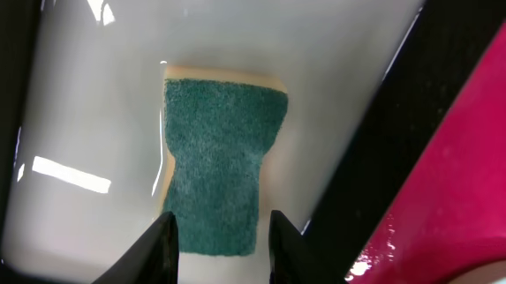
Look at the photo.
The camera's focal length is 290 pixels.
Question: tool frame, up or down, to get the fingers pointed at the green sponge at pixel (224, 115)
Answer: up

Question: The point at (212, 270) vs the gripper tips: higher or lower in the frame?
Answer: lower

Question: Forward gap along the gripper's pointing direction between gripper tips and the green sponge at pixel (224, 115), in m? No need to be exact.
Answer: 0.05 m

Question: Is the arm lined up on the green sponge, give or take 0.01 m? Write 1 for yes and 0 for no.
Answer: 0

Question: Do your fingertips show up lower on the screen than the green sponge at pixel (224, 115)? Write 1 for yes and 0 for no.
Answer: 1

